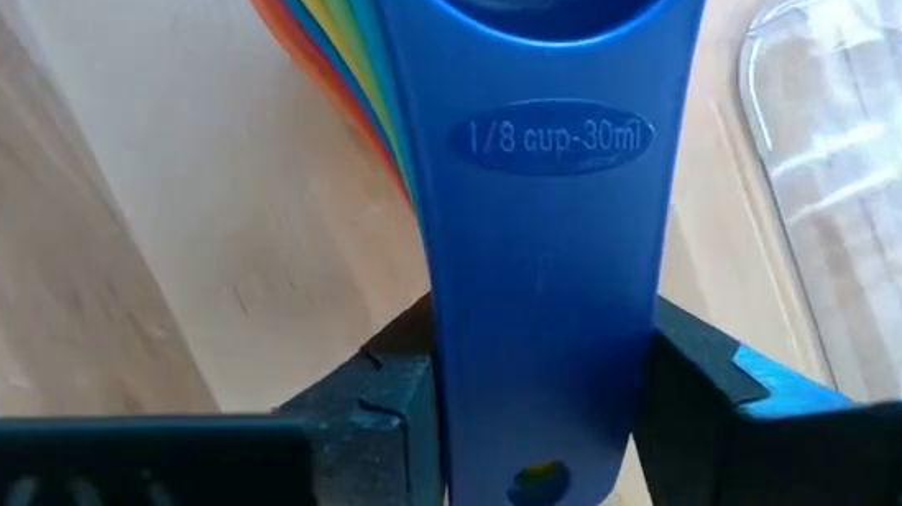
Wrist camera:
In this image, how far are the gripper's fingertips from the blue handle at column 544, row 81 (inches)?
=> 2.2 in
